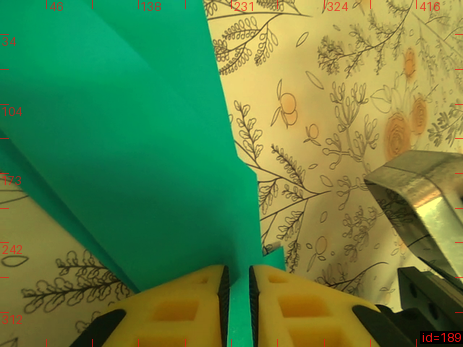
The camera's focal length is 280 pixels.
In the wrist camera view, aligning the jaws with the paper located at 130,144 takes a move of 2.9 cm to the left and 4.6 cm up.
